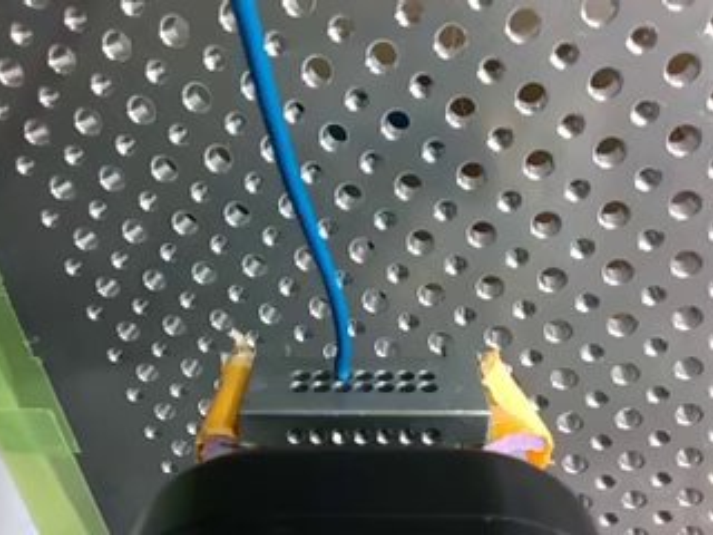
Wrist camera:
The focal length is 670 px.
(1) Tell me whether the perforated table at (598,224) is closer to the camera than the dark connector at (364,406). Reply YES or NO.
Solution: NO
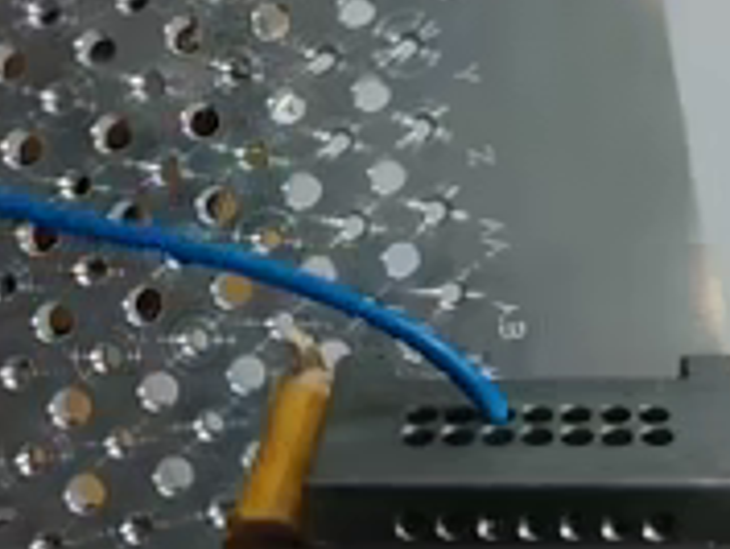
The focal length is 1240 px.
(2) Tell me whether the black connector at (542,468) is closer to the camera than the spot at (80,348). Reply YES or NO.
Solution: YES
